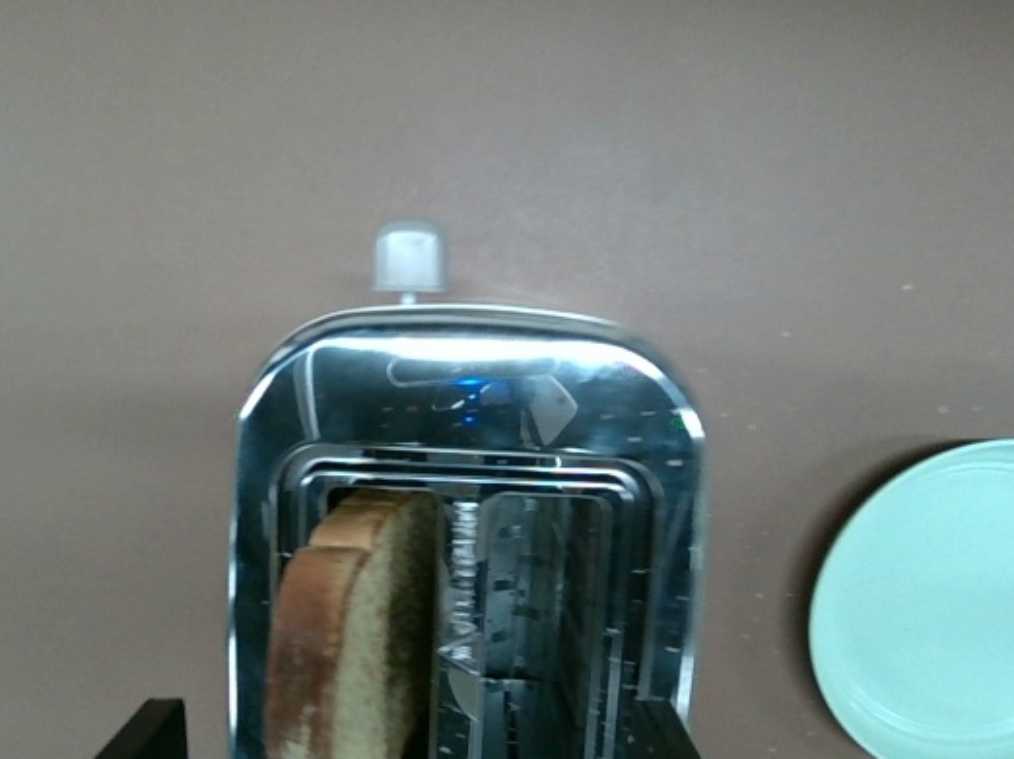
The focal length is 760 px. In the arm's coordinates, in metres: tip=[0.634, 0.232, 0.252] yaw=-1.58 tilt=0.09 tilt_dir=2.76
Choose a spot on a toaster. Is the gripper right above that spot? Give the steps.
Toaster: pixel (471, 598)
Spot straight below the gripper: (433, 587)
Offset right in the image ≈ 0.011 m
Offset up in the image ≈ -0.005 m
Image right, in the arm's axes = (cos(yaw), sin(yaw)) = (cos(-1.58), sin(-1.58)) = (-0.009, -1.000)
Image up, in the arm's axes = (-sin(yaw), cos(yaw)) = (1.000, -0.009)
Move = offset right × image right + offset up × image up = 0.011 × (-0.009, -1.000) + (-0.005) × (1.000, -0.009) = (-0.005, -0.011) m
Target = tip + move = (0.634, 0.232) + (-0.005, -0.011) = (0.629, 0.221) m
Distance to move = √((-0.005)² + (-0.011)²) = 0.012 m
Lined up (within 0.02 m)? 0.012 < 0.02, so yes
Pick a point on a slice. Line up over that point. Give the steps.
Slice: pixel (352, 676)
Spot straight below the gripper: (433, 587)
Offset right in the image ≈ -0.021 m
Offset up in the image ≈ -0.014 m
Image right, in the arm's axes = (cos(yaw), sin(yaw)) = (cos(-1.58), sin(-1.58)) = (-0.009, -1.000)
Image up, in the arm's axes = (-sin(yaw), cos(yaw)) = (1.000, -0.009)
Move = offset right × image right + offset up × image up = -0.021 × (-0.009, -1.000) + (-0.014) × (1.000, -0.009) = (-0.014, 0.021) m
Target = tip + move = (0.634, 0.232) + (-0.014, 0.021) = (0.620, 0.253) m
Distance to move = √((-0.014)² + 0.021²) = 0.025 m
Lined up already (within 0.02 m)? 0.025 ≥ 0.02, so no
